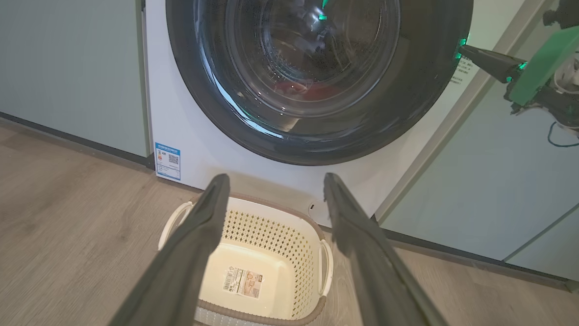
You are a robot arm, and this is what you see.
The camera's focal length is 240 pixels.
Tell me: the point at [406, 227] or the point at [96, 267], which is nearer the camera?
the point at [96, 267]
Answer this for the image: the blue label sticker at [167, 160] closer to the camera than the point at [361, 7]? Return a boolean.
false
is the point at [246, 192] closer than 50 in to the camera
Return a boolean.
true
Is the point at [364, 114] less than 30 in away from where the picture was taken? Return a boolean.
true
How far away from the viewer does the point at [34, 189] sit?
about 23.2 in
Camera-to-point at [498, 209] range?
about 23.2 in
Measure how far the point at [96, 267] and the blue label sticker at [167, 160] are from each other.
about 10.8 in
